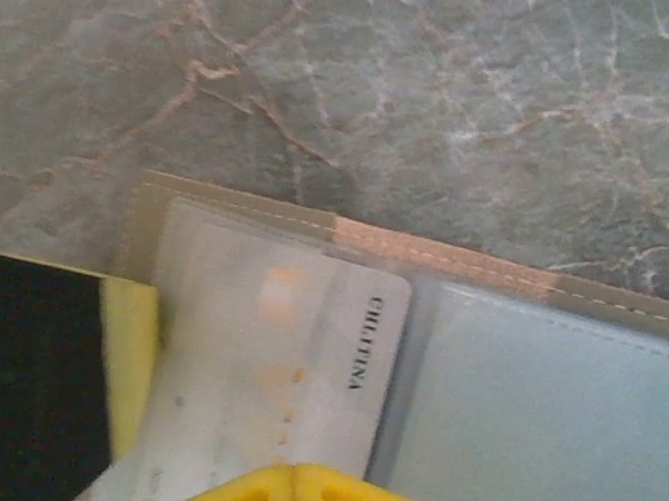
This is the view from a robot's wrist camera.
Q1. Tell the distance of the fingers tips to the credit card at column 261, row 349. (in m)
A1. 0.045

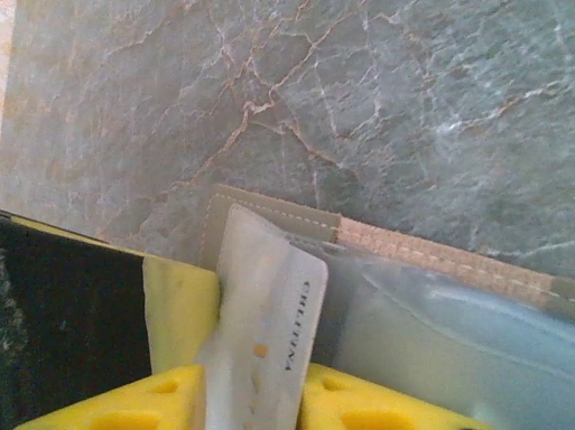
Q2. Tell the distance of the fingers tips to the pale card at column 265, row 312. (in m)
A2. 0.015

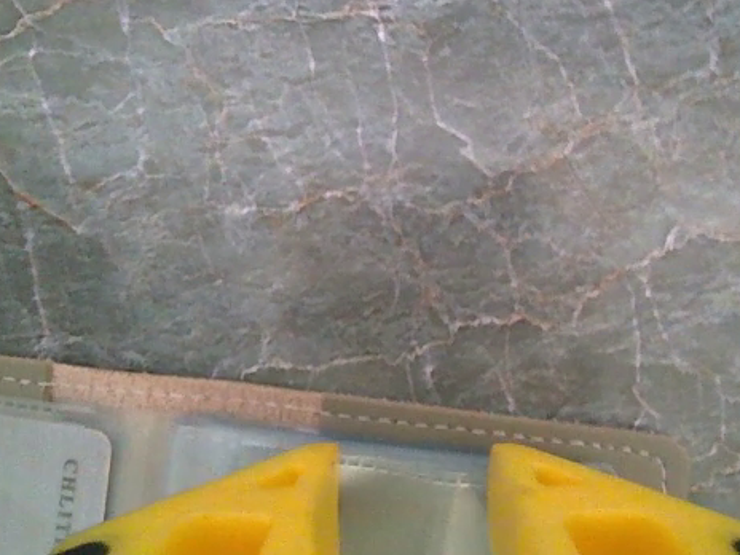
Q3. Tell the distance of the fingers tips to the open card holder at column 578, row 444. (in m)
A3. 0.026

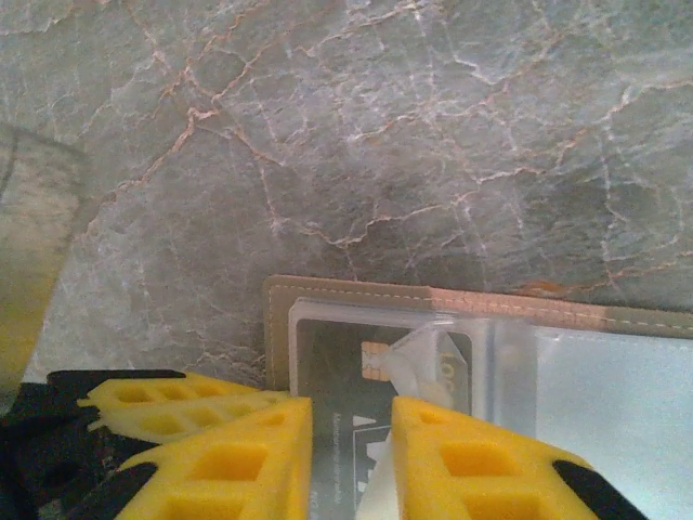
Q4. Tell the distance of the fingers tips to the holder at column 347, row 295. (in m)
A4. 0.047

